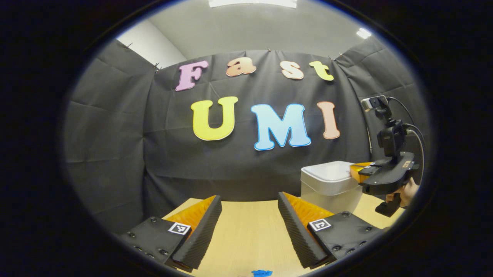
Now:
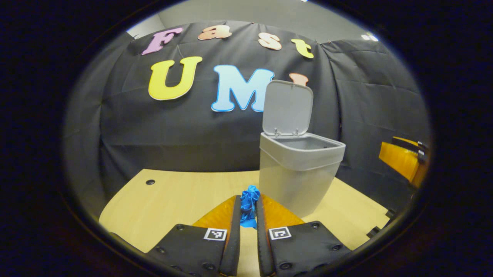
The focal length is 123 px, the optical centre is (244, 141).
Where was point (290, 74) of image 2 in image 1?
[318, 104]
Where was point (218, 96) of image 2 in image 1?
[260, 136]
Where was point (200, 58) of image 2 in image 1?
[236, 98]
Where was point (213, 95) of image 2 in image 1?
[255, 136]
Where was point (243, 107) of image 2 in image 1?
[282, 144]
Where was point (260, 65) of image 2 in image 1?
[290, 99]
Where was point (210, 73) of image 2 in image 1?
[247, 113]
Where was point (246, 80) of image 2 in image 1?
[281, 118]
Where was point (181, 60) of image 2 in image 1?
[218, 101]
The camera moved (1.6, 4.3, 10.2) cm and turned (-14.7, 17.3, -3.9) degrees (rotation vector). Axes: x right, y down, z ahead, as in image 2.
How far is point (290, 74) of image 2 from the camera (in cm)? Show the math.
Same point in image 1: (318, 104)
Lens distortion: too large to triangulate
Depth by eye ≈ 71.2 cm
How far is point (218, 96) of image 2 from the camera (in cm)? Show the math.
Same point in image 1: (260, 136)
Lens distortion: too large to triangulate
Depth by eye ≈ 62.4 cm
